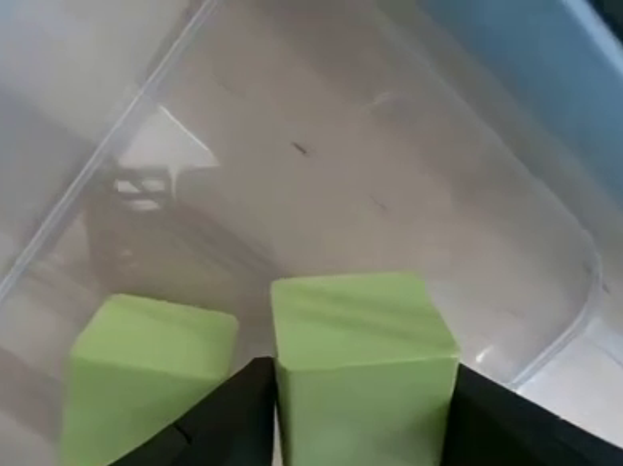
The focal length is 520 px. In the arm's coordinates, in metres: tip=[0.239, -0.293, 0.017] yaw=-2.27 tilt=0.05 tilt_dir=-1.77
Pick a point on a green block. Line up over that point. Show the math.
Green block: at (363, 391)
Going straight down, the gripper lands at: (357, 376)
Offset right in the picture ≈ -0.003 m
Offset up in the picture ≈ 0.009 m (as if seen from straight overhead; perspective puts the point's pixel below the landing spot)
Picture right, in the arm's axes = (cos(yaw), sin(yaw)) = (cos(-2.27), sin(-2.27)) = (-0.644, -0.765)
Picture up, in the arm's axes = (-sin(yaw), cos(yaw)) = (0.765, -0.644)
Move = offset right × picture right + offset up × picture up = -0.003 × (-0.644, -0.765) + 0.009 × (0.765, -0.644) = (0.009, -0.004) m
New position = tip + move = (0.239, -0.293) + (0.009, -0.004) = (0.248, -0.297) m
Distance to move = √(0.009² + (-0.004)²) = 0.010 m
Already lined up (within 0.02 m)? 0.010 < 0.02, so yes
